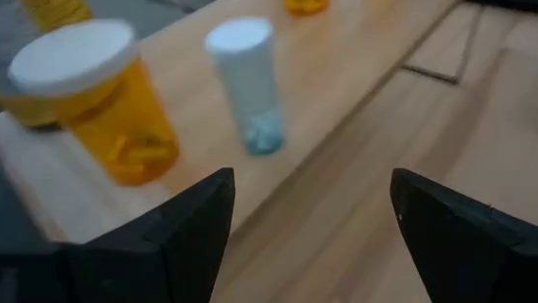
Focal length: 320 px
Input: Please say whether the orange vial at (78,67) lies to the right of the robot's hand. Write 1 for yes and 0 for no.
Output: 0
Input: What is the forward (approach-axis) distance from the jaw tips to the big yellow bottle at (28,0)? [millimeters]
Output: 62 millimeters
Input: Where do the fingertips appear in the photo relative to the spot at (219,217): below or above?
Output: above
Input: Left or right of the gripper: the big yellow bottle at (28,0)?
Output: left
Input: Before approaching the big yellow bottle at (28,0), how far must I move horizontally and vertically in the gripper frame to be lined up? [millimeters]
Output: left by 132 millimeters; up by 62 millimeters
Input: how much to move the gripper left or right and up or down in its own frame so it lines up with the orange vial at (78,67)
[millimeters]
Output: left by 84 millimeters; up by 38 millimeters
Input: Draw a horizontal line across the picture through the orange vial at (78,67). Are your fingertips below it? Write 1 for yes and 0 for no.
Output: 1
